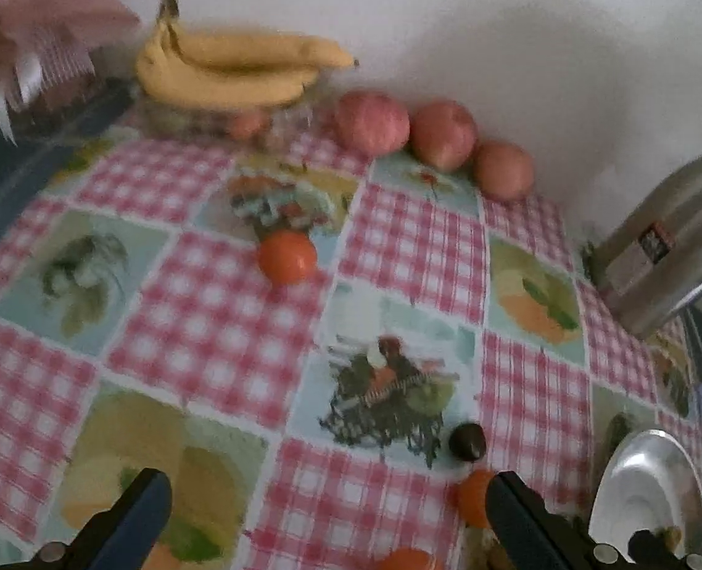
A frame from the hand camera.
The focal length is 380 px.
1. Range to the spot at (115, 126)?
13.3 in.
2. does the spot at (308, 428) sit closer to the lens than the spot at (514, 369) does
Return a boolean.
True
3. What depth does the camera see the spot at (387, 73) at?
15.0 in.
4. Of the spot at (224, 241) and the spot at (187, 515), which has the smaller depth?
The spot at (187, 515).
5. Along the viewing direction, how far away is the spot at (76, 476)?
5.9 in.
